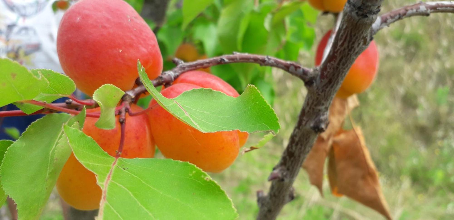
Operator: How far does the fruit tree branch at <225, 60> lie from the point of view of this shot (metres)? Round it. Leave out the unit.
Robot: 0.22
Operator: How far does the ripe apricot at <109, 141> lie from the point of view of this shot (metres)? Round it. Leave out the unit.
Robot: 0.20
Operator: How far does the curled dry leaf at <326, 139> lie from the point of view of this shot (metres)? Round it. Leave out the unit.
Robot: 0.34
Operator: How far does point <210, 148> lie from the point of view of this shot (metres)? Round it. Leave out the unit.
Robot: 0.20
